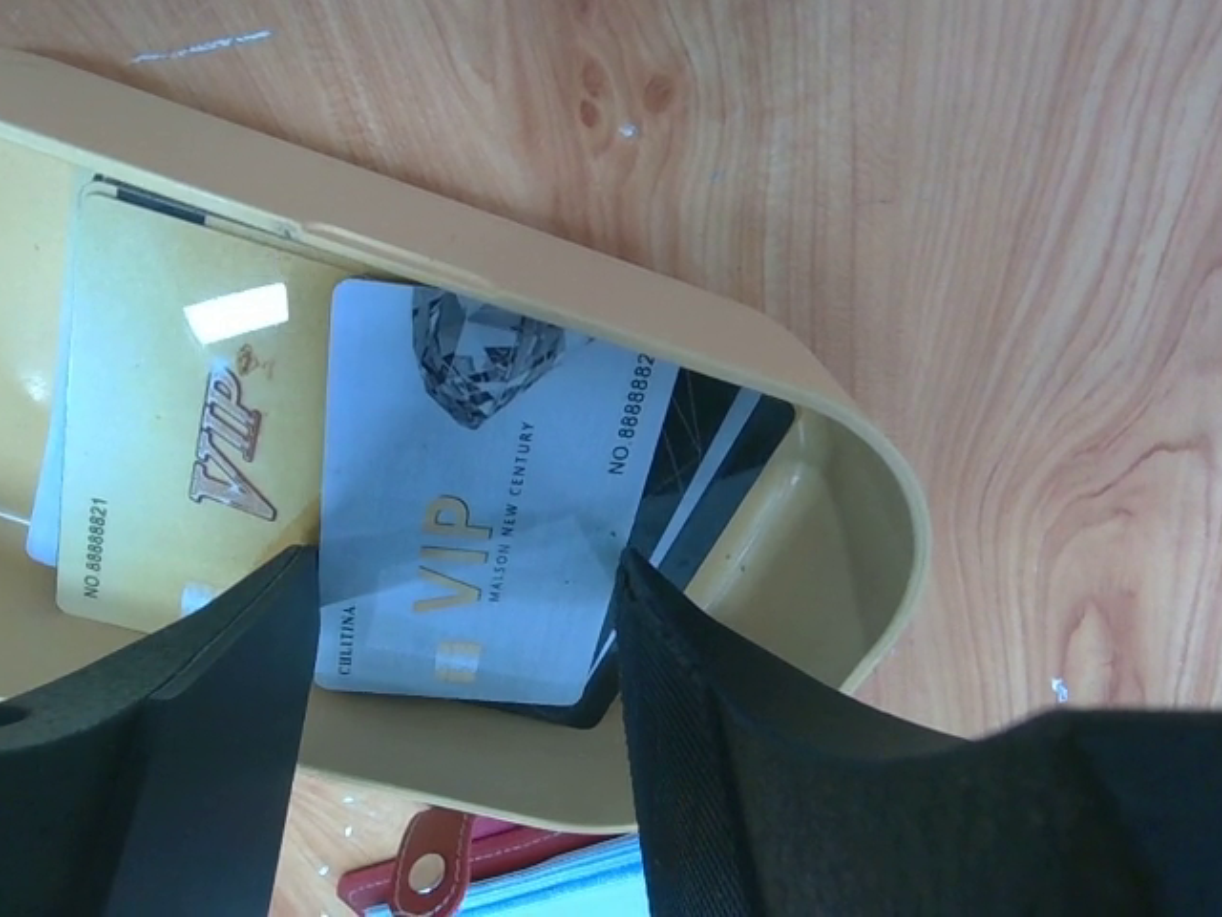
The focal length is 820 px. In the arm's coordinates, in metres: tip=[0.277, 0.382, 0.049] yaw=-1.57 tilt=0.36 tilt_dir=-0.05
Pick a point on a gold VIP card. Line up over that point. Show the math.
Gold VIP card: pixel (195, 304)
Spot straight below the gripper: (462, 561)
Error right in the image ≈ -0.040 m
Error up in the image ≈ 0.048 m
Image right, in the arm's axes = (cos(yaw), sin(yaw)) = (cos(-1.57), sin(-1.57)) = (0.001, -1.000)
Image up, in the arm's axes = (-sin(yaw), cos(yaw)) = (1.000, 0.001)
Move = error right × image right + error up × image up = -0.040 × (0.001, -1.000) + 0.048 × (1.000, 0.001) = (0.048, 0.040) m
Target = tip + move = (0.277, 0.382) + (0.048, 0.040) = (0.325, 0.422) m
Distance to move = √(0.048² + 0.040²) = 0.062 m
Already lined up (within 0.02 m)? 0.062 ≥ 0.02, so no
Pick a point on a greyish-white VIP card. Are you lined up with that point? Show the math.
Greyish-white VIP card: pixel (493, 411)
Spot straight below the gripper: (462, 561)
Error right in the image ≈ 0.006 m
Error up in the image ≈ 0.033 m
Image right, in the arm's axes = (cos(yaw), sin(yaw)) = (cos(-1.57), sin(-1.57)) = (0.001, -1.000)
Image up, in the arm's axes = (-sin(yaw), cos(yaw)) = (1.000, 0.001)
Move = error right × image right + error up × image up = 0.006 × (0.001, -1.000) + 0.033 × (1.000, 0.001) = (0.033, -0.006) m
Target = tip + move = (0.277, 0.382) + (0.033, -0.006) = (0.310, 0.376) m
Distance to move = √(0.033² + (-0.006)²) = 0.034 m
Lined up (within 0.02 m)? 0.034 ≥ 0.02, so no
